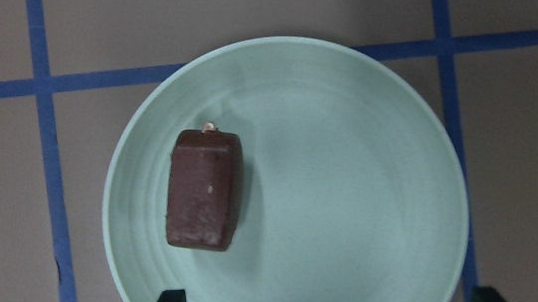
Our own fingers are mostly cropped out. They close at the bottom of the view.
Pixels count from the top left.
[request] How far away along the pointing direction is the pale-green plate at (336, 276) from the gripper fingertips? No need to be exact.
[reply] 0.11 m
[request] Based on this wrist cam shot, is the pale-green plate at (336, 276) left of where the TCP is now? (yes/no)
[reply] No
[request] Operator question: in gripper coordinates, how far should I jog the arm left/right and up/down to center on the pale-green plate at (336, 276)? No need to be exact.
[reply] 0.02 m to the right, then 0.04 m down
